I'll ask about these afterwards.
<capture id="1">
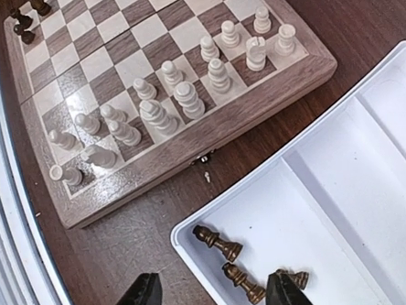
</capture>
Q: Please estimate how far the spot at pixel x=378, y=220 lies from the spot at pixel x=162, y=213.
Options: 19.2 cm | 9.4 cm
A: 19.2 cm
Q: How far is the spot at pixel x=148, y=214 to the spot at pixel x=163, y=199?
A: 2.0 cm.
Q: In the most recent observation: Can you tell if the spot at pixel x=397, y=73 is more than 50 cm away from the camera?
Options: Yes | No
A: No
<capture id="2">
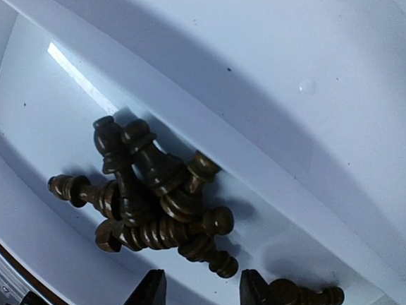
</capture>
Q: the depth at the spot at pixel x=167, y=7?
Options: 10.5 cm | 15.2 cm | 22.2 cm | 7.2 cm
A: 7.2 cm
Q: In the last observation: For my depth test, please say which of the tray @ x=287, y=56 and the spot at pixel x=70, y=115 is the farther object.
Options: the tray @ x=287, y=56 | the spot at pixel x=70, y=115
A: the spot at pixel x=70, y=115
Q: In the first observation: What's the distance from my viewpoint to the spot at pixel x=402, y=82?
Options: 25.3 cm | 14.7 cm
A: 25.3 cm
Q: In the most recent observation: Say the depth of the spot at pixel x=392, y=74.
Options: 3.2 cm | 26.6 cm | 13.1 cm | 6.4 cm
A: 6.4 cm
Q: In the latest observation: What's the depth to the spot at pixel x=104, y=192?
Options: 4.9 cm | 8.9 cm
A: 8.9 cm
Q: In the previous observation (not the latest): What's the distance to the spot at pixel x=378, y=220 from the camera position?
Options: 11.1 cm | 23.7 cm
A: 23.7 cm
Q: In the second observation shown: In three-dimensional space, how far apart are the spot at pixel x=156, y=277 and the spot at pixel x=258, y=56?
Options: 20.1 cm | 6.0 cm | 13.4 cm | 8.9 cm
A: 8.9 cm
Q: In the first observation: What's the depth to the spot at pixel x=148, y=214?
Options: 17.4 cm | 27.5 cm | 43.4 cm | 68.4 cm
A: 27.5 cm
